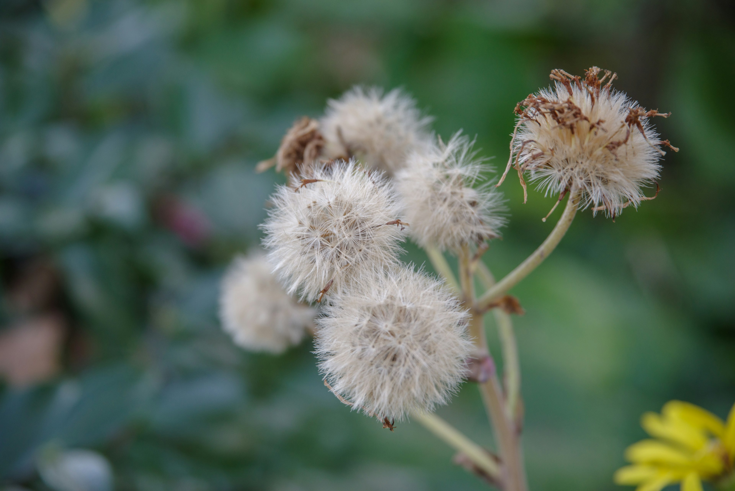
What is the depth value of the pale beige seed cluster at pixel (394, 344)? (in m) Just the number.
0.105

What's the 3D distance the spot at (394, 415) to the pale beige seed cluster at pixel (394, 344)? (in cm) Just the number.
1.1

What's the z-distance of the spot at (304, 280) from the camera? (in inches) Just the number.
4.4

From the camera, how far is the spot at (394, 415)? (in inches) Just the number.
4.1

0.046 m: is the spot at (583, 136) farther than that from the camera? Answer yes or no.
Yes

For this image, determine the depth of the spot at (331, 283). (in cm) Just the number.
11.1

